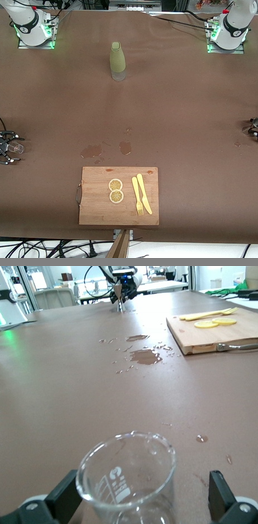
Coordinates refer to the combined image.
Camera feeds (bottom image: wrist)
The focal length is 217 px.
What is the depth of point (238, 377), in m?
0.302
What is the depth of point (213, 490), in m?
0.135
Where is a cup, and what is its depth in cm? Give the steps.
Pixel: (128, 479)
Endpoints: (76, 483), (173, 479)
Size in the image = √((173 - 76)² + (483 - 479)²) = 97 px
Real size ≈ 6.6 cm
Distance = focal length · real size / size in the image = 217 · 6.6 / 97 = 14.8 cm
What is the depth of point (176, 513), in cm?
14.1
